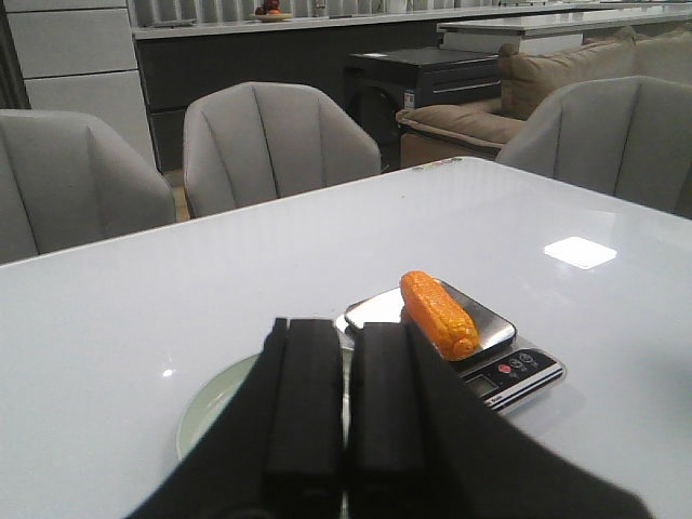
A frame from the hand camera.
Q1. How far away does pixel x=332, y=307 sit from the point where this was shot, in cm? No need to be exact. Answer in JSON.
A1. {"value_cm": 65}

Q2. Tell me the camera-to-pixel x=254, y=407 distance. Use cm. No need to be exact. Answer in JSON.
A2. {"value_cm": 8}

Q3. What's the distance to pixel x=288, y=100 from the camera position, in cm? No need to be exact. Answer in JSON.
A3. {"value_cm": 131}

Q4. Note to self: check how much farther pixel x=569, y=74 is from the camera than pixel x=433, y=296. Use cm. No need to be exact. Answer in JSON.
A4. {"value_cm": 146}

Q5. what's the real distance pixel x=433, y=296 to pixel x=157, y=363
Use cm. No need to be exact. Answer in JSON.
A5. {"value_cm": 30}

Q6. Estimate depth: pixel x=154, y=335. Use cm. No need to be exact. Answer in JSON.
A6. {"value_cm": 61}

